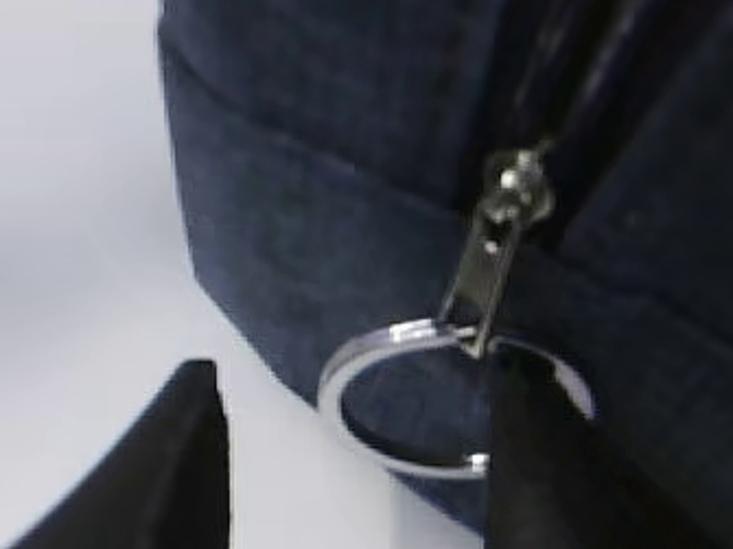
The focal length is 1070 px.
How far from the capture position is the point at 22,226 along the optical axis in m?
0.209

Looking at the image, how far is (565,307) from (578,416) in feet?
0.036

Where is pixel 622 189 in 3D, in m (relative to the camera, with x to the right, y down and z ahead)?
(0.021, -0.007, 0.088)

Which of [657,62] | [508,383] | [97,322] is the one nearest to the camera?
[657,62]

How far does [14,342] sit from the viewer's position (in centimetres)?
19.6

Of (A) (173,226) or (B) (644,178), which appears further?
(A) (173,226)

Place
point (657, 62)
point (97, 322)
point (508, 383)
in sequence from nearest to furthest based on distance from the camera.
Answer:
point (657, 62) < point (508, 383) < point (97, 322)

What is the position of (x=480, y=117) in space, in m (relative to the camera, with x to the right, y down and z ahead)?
(0.010, -0.014, 0.094)

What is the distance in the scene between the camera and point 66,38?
0.772 ft

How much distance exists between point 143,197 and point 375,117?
0.119 meters

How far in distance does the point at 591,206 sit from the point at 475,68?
0.016 meters

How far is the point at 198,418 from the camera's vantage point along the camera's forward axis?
0.101 meters

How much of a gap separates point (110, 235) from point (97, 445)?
0.043 meters

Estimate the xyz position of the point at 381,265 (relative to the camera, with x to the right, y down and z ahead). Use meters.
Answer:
(0.002, -0.001, 0.120)

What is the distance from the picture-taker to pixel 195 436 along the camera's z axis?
0.322 ft

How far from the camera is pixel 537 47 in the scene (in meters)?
0.087

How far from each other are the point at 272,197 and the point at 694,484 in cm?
5.6

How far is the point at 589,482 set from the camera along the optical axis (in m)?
0.091

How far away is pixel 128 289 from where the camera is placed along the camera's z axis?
0.200 m

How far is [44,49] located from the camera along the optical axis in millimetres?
234

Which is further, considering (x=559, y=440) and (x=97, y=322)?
(x=97, y=322)

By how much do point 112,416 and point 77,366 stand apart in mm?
12

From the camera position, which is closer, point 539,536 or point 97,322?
point 539,536
